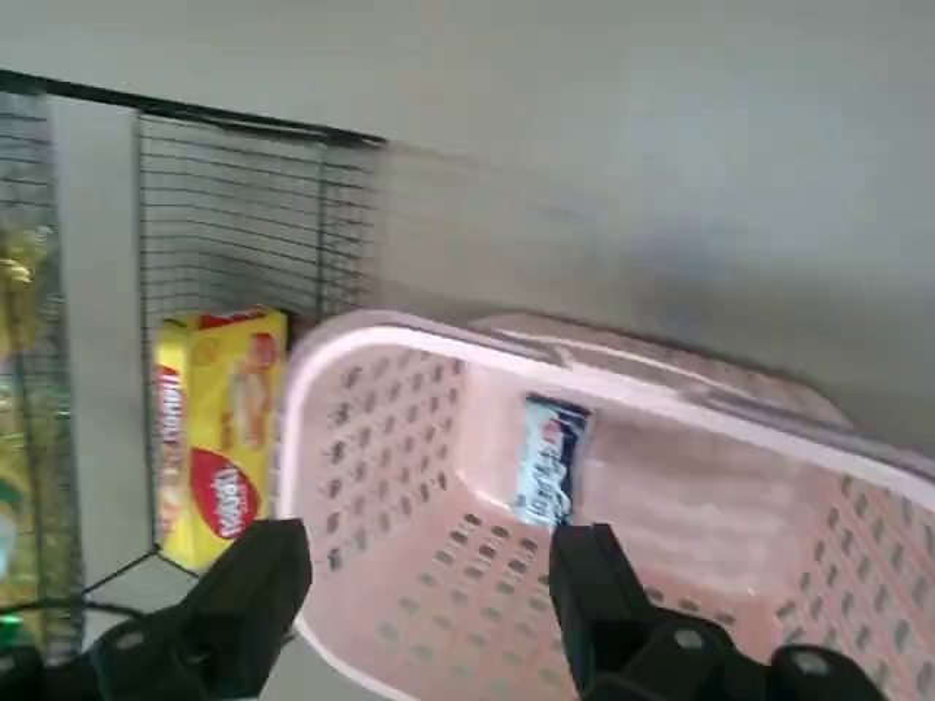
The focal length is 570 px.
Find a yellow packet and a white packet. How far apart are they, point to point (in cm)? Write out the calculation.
Yellow packet: pixel (218, 431), depth ≈ 43.3 cm
White packet: pixel (548, 460), depth ≈ 37.7 cm
Difference in the image plane ≈ 24.6 cm
Depth difference = 43.3 - 37.7 = 5.6 cm
Straight-line distance = sqrt(difference in the image plane^2 + depth difference^2) = sqrt(24.6^2 + 5.6^2) = 25.2 cm
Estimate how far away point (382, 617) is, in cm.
31.9
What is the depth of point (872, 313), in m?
0.308
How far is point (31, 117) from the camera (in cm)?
54.2
